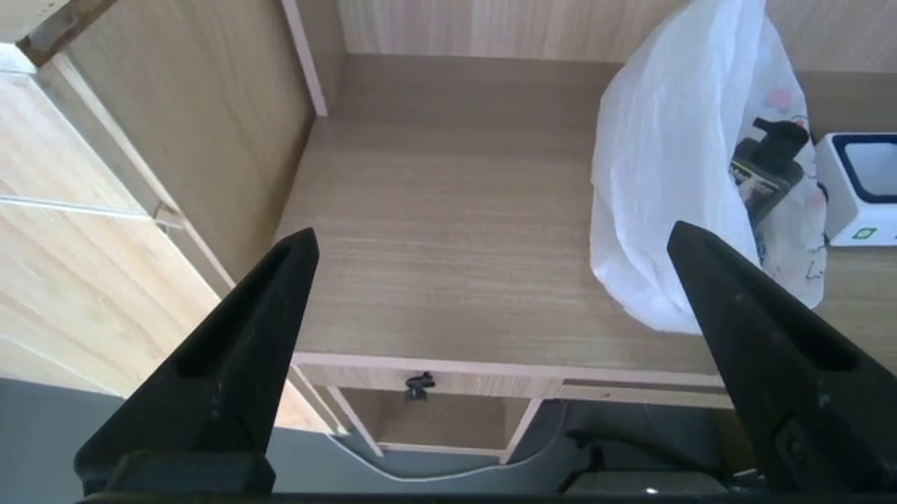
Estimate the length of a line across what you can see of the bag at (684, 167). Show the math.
True size ~ 22.3 cm
Edge pixels: (592, 167), (816, 167)
Size in the image = 816 - 592 = 224 px
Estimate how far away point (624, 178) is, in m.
0.41
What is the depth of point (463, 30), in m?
0.61
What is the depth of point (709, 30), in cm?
36.2
